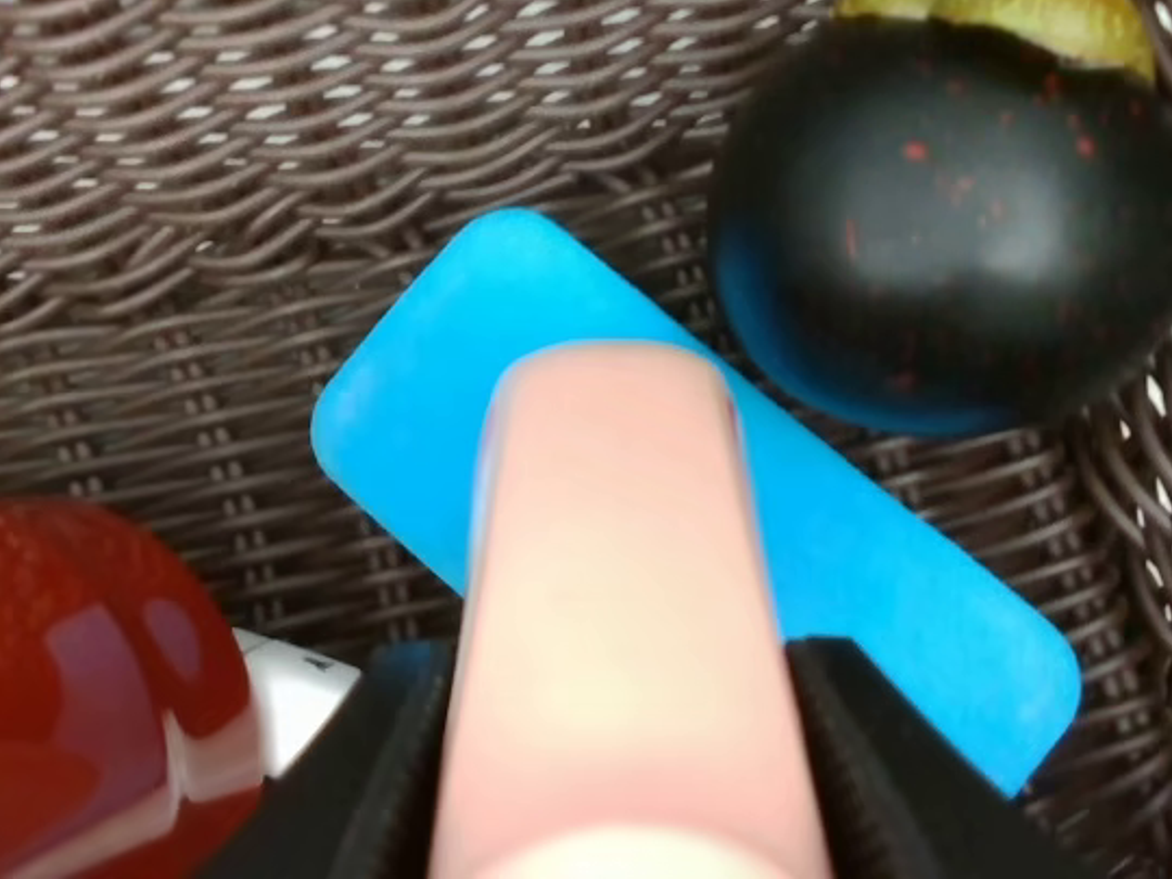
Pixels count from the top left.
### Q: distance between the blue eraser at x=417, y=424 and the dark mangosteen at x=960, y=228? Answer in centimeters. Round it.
8

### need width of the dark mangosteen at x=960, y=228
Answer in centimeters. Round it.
6

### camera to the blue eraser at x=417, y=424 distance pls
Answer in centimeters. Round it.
20

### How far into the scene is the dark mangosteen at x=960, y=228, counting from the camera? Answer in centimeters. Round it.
15

